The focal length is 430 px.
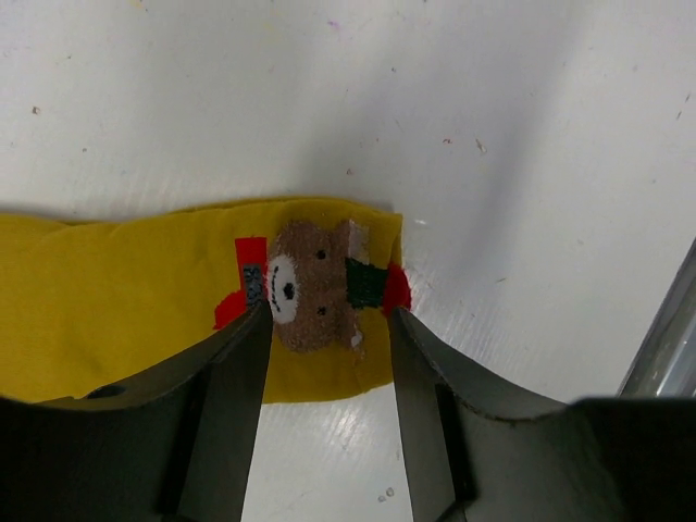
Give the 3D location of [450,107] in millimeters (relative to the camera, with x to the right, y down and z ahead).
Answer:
(43, -65, 176)

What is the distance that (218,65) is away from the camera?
0.168 metres

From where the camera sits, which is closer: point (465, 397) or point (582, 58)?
point (465, 397)

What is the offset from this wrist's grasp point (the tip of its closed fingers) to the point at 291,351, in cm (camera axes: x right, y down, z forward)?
(-1.6, 1.8, 2.5)

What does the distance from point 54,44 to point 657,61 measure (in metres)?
0.245

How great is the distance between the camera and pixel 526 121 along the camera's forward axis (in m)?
0.179

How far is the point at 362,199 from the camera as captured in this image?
0.179 m

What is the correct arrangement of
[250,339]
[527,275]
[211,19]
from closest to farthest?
1. [250,339]
2. [211,19]
3. [527,275]

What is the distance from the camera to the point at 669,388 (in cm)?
20.0

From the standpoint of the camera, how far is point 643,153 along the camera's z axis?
7.24 inches

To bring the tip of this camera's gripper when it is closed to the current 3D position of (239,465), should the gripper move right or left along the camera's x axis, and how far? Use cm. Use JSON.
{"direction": "left", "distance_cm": 2.2}

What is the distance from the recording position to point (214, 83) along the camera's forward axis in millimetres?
169

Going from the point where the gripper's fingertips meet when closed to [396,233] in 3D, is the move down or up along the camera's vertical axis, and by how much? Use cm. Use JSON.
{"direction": "up", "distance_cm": 2.9}

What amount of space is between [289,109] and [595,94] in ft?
0.424

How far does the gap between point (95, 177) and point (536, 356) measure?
20.6 cm

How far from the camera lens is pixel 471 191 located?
7.15 inches

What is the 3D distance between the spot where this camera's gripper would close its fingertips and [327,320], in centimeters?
2.5

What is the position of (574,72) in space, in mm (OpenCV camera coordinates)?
(96, -81, 177)

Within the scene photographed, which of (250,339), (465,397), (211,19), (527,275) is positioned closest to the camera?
(465,397)

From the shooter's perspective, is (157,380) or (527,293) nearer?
(157,380)

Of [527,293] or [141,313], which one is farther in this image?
[527,293]

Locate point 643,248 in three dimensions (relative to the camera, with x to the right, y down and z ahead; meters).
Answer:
(0.134, -0.007, 0.190)

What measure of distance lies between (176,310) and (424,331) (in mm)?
102

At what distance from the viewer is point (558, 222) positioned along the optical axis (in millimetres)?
186

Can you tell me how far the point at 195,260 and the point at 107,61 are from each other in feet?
0.282

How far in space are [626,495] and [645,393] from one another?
21.4 cm

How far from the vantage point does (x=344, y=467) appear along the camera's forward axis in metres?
0.197
